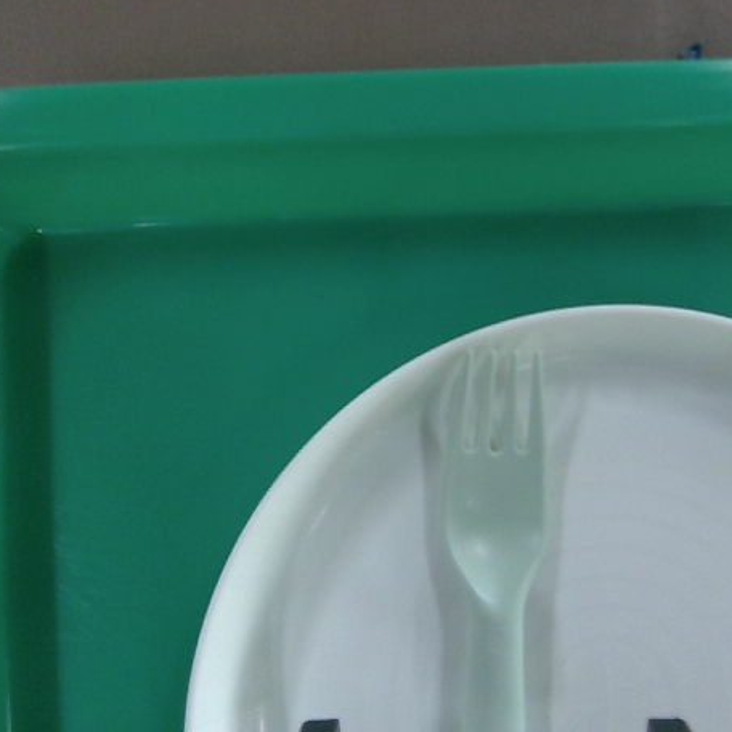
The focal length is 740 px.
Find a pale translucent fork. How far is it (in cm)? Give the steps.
Position in the image: (495, 466)
Edge pixels: (445, 540), (546, 540)
Apparent size = 546 - 445 = 101 px
Actual size ≈ 2.4 cm
Depth = focal length × actual size / apparent size = 740 × 2.4 / 101 = 17.6 cm
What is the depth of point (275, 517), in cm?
16.4
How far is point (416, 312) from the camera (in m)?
0.183
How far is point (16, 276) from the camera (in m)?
0.179
